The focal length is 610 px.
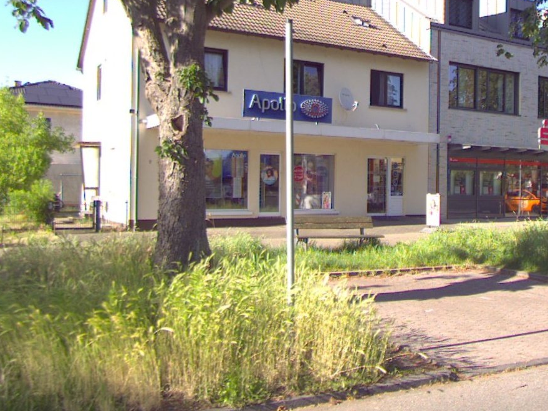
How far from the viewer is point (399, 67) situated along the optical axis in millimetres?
22869

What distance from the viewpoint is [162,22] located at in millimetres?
7321

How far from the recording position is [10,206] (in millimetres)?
21547

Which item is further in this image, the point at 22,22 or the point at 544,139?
the point at 544,139

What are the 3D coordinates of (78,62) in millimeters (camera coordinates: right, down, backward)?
(-8015, -5708, -26346)

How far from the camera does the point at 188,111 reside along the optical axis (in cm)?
713

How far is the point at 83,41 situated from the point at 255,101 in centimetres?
996

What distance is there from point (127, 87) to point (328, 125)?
6224 millimetres

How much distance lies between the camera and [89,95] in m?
24.1

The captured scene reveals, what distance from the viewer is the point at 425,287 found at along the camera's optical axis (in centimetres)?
887

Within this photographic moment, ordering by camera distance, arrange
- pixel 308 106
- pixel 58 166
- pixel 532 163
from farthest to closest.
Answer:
pixel 58 166
pixel 532 163
pixel 308 106

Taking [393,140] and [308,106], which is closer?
[308,106]

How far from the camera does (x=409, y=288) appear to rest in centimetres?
886

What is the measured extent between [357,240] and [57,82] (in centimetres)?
3334

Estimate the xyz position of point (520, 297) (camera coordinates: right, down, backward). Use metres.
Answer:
(3.39, 1.23, -8.19)

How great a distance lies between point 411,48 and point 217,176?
351 inches

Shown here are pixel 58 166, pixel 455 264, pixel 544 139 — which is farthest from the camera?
pixel 58 166

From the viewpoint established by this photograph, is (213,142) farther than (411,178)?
No

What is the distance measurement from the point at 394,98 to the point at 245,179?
699 cm

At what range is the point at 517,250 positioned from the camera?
432 inches

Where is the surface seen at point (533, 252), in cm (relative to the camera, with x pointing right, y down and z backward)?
(470, 83, -1068)

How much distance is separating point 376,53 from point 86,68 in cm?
1134

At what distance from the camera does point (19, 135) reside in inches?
1086
